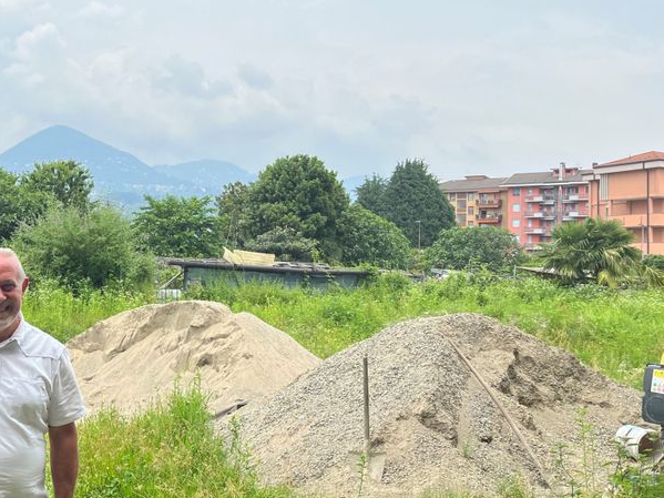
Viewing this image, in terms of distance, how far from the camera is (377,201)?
71057 millimetres

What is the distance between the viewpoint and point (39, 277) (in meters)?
16.7

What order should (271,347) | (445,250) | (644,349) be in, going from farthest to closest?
1. (445,250)
2. (644,349)
3. (271,347)

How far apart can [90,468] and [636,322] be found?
12.6 m

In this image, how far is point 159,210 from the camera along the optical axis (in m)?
39.8

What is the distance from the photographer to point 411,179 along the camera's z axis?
71129 millimetres

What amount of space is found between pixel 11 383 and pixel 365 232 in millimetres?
46443

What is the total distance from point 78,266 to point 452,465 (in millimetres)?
12991

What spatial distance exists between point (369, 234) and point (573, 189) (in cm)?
3471

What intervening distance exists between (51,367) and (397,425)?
380cm

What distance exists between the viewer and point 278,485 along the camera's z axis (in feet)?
18.2

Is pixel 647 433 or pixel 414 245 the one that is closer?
pixel 647 433

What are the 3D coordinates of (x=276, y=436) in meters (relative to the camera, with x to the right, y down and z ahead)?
(-0.43, 1.47, 6.52)

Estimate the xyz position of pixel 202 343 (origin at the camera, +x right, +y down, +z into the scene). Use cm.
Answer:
(-157, 114, 998)

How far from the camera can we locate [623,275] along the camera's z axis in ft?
93.8

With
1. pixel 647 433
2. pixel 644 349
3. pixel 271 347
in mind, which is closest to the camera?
pixel 647 433

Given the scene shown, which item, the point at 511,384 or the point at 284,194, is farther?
the point at 284,194

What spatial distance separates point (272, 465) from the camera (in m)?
5.98

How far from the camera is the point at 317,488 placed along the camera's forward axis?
549 centimetres

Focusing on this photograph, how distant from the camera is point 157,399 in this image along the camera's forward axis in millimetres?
7311

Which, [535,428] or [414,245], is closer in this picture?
[535,428]

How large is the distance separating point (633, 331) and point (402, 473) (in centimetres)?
1000

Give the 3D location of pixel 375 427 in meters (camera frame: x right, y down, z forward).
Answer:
(0.31, 1.28, 6.03)
